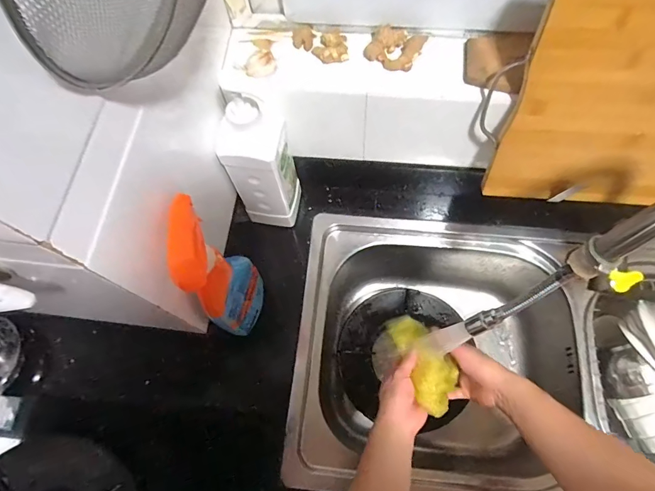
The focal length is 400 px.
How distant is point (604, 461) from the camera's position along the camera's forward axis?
35.8 cm

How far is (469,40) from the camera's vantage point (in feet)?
1.632

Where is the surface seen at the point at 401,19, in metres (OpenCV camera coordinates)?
(0.094, -0.288, 0.507)

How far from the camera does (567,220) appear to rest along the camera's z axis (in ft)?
2.127

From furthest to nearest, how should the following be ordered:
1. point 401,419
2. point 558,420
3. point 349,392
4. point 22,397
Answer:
point 349,392 > point 22,397 > point 401,419 > point 558,420

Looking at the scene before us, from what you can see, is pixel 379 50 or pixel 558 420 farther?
pixel 379 50

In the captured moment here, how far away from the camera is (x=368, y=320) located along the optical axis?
75.3 centimetres

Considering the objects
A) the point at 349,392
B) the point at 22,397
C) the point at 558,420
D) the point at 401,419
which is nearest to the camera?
the point at 558,420

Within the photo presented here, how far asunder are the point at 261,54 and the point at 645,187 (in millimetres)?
539

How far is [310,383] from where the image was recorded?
23.46 inches

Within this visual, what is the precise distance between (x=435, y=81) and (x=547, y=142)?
0.161 meters

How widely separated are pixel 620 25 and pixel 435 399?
463mm

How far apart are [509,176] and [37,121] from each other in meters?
0.612

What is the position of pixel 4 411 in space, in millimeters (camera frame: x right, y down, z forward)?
(-453, 234, 563)

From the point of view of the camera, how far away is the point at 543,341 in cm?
71.2

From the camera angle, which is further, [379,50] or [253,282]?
[253,282]

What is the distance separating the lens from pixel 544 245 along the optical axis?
646 millimetres

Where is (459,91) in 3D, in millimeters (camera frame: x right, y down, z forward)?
(163, -189, 487)

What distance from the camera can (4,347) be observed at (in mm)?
587

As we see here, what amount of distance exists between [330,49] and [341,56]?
16mm

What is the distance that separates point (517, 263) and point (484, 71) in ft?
1.163

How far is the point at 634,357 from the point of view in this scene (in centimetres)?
56.1

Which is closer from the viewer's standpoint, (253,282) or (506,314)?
(506,314)
